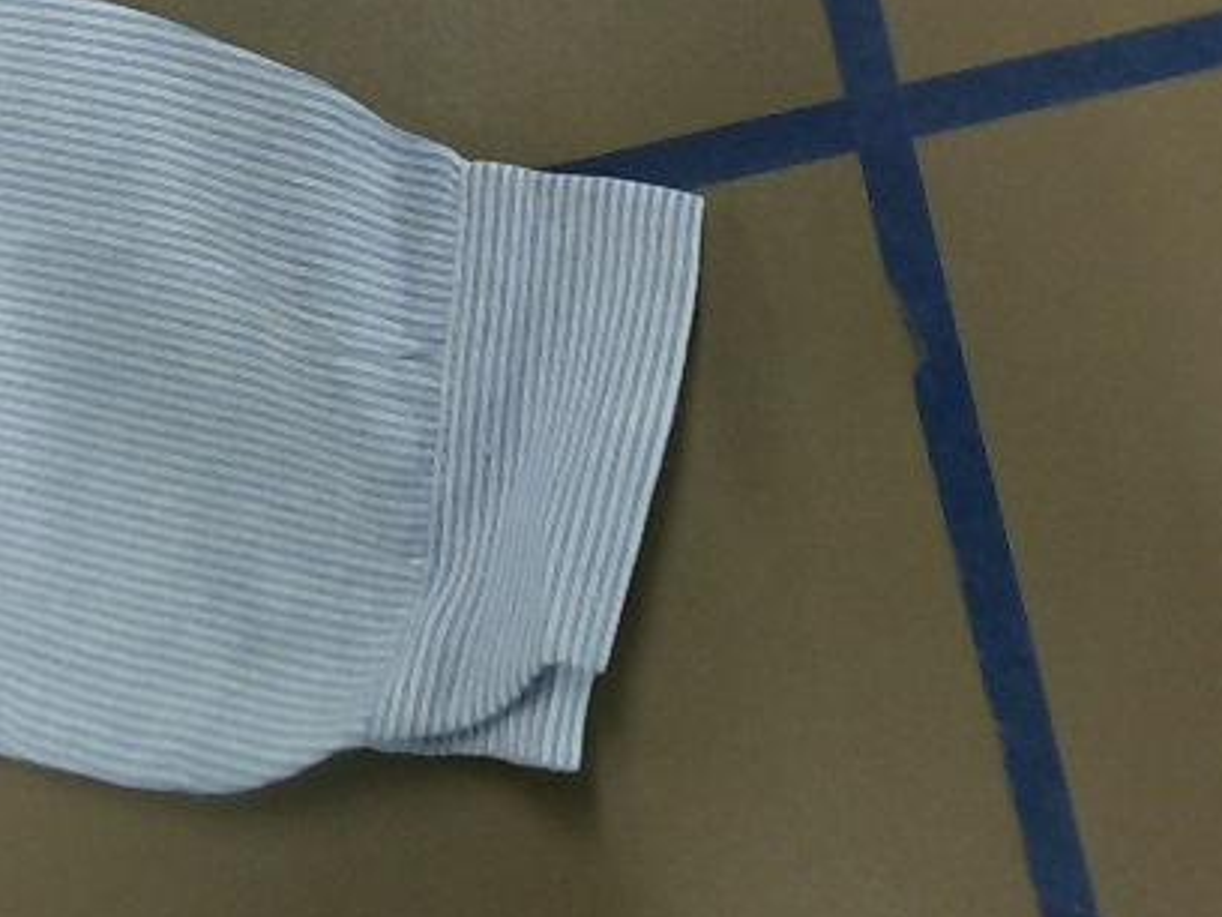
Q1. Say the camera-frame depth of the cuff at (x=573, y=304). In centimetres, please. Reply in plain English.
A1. The cuff at (x=573, y=304) sits 24.6 cm from the camera.

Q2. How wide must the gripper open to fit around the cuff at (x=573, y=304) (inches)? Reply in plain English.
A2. To fit around the cuff at (x=573, y=304), the fingers should spread 1.5 in.

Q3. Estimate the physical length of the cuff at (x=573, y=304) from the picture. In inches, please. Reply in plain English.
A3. Lengthwise, the cuff at (x=573, y=304) comes in at around 4.0 in.

